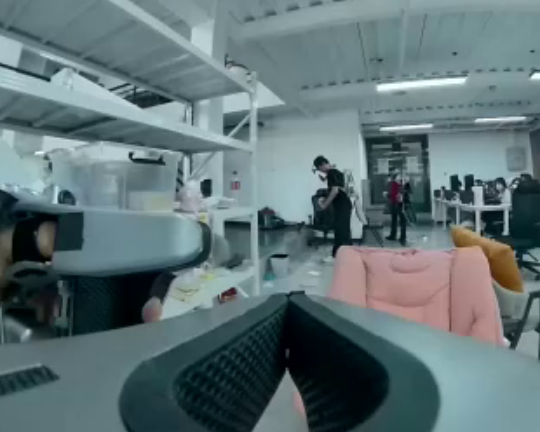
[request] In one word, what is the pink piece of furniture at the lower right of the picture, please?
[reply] Chair
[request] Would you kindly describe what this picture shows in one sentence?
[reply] A wrist or hand-held camera looks past dark textured gripper fingers into a bright indoor workspace with metal shelves on the left, a pink padded seat on the right, and people and desks in the background.
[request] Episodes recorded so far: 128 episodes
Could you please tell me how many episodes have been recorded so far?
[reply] So far, 128 episodes have been recorded.
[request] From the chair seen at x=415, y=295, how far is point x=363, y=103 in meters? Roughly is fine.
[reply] Roughly 4.1 m
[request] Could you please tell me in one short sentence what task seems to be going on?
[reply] The gripper is open with nothing held between its fingers, so no clear task can be made out yet.
